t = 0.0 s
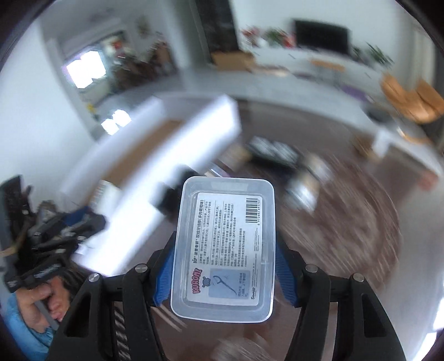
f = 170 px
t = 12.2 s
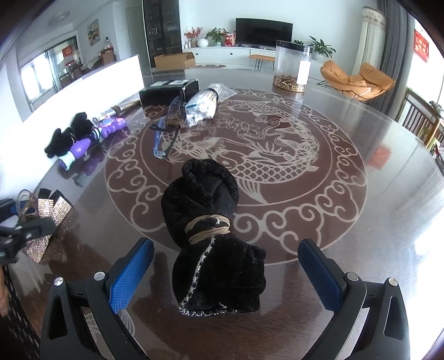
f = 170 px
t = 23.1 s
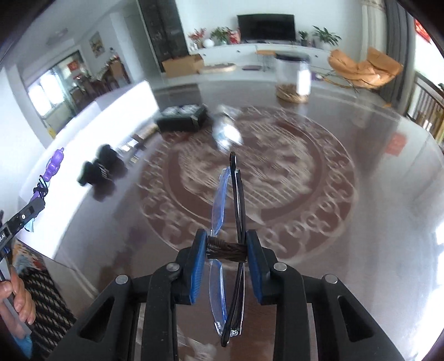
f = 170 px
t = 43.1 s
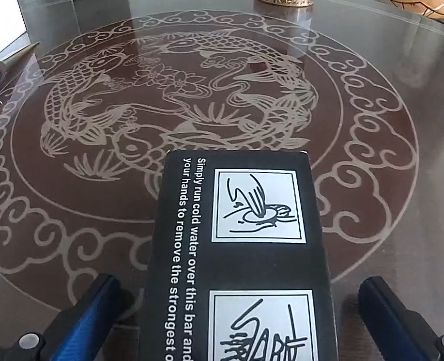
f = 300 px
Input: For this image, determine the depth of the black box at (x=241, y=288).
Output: 0.08 metres
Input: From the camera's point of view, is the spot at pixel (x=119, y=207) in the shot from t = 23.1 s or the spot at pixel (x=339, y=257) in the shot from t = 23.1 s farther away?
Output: The spot at pixel (x=119, y=207) in the shot from t = 23.1 s
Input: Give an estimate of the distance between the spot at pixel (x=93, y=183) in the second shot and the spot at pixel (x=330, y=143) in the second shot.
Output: 0.31 metres
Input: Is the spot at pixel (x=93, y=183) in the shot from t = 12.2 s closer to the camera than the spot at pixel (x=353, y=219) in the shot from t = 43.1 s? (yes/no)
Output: No
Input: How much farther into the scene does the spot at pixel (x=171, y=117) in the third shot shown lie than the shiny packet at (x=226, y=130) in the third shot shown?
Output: 0.06 metres
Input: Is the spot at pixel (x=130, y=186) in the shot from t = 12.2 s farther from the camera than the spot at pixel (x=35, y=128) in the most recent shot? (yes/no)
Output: No
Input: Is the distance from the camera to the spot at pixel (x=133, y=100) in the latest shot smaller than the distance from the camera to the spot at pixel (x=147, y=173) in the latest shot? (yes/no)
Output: No
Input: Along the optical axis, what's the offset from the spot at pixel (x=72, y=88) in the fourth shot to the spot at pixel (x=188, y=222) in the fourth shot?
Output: -0.12 metres
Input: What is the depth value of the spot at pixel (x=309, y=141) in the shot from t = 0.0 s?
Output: 0.38 metres
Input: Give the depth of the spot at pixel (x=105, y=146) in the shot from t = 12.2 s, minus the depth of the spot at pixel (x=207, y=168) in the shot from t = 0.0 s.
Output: -0.18 metres
